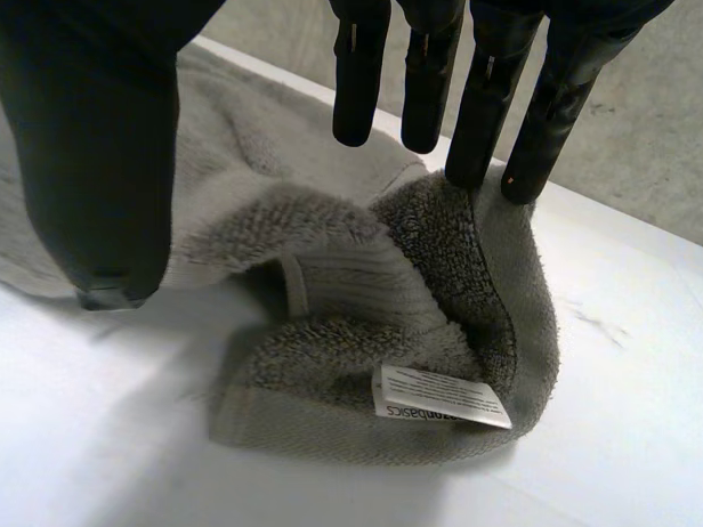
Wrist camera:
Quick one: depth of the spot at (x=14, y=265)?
16.4 centimeters
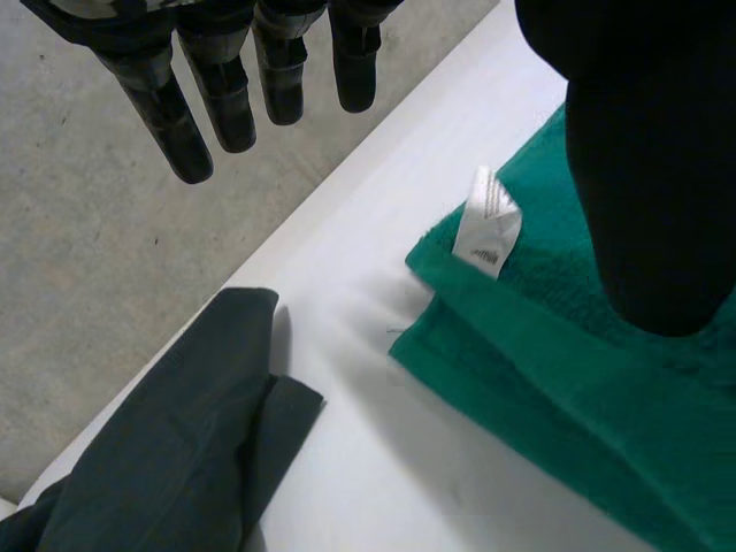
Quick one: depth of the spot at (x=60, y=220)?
52.6 centimeters
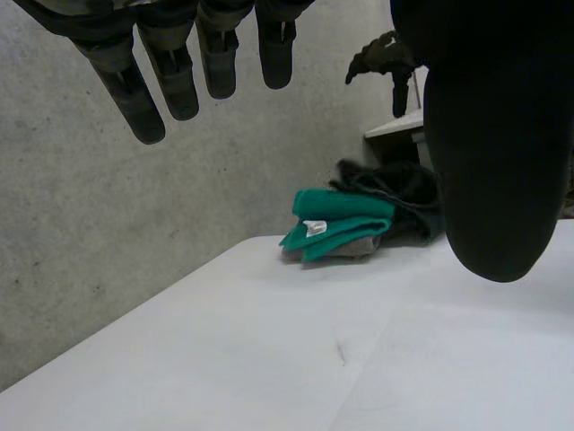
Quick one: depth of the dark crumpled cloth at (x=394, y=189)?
66.5 centimeters
